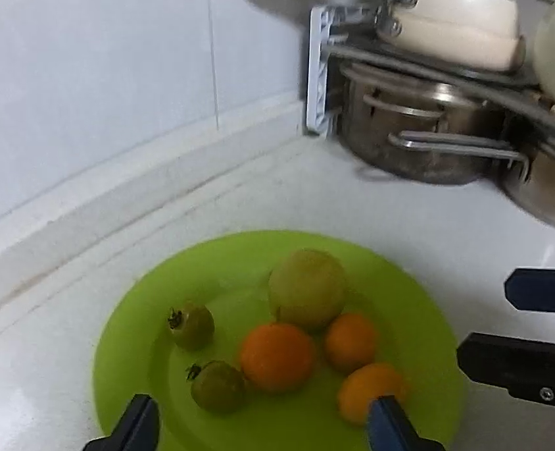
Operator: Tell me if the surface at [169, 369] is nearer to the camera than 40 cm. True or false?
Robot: true
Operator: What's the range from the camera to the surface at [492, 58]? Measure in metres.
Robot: The surface at [492, 58] sits about 0.339 m away.
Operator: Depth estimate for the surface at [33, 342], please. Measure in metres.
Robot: Roughly 0.242 m from the viewpoint.
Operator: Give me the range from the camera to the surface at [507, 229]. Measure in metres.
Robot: Estimated at 0.362 m.
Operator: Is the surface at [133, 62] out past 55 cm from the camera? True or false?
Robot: false
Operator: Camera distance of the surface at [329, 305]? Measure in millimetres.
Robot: It's roughly 231 mm from the lens.
